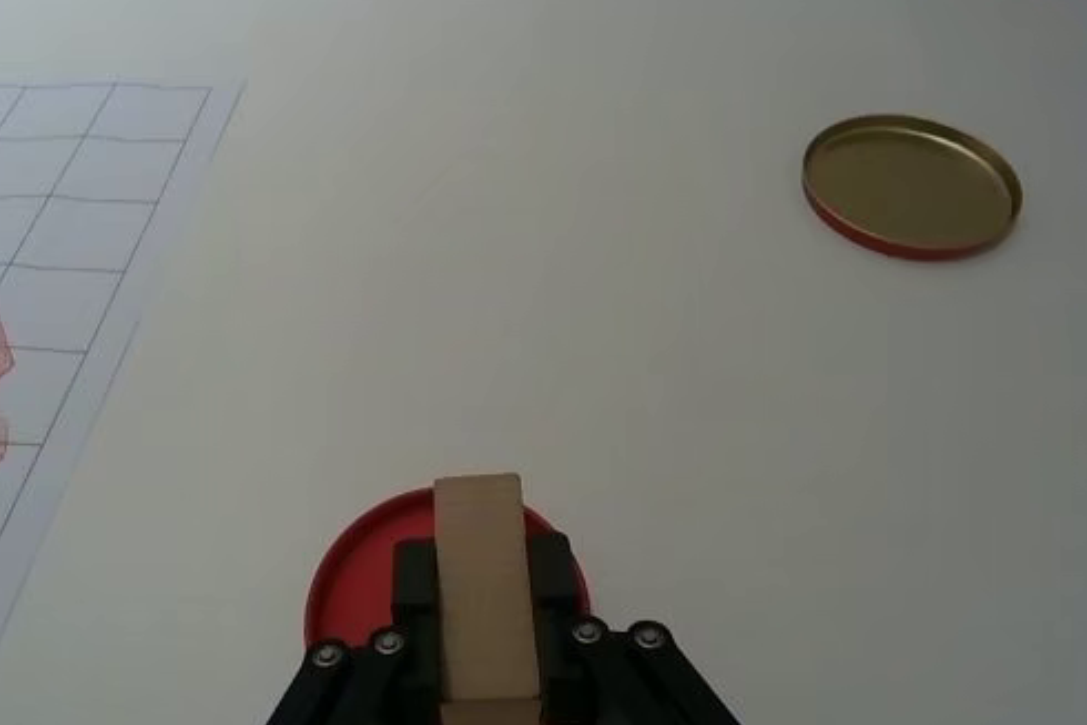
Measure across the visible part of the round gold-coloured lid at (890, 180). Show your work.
True size ≈ 6.6 cm
Edge pixels: (806, 153), (1012, 221)
Size in the image = √((1012 − 806)² + (221 − 153)²) = 217 px
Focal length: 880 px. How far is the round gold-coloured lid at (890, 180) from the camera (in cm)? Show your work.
Depth = focal length × true size ÷ size in the image = 880 × 6.6 ÷ 217 = 26.8 cm
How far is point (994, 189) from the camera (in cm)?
28.3
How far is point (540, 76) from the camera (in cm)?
33.2
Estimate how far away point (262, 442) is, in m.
0.241
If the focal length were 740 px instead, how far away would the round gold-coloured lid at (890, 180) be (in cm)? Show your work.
Depth = focal length × true size ÷ size in the image = 740 × 6.6 ÷ 217 = 22.5 cm
